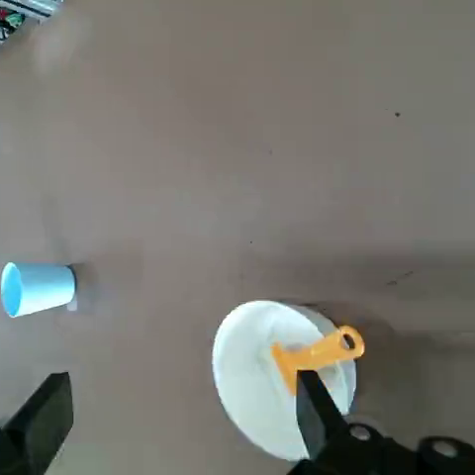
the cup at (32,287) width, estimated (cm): 7
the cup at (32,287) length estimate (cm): 10
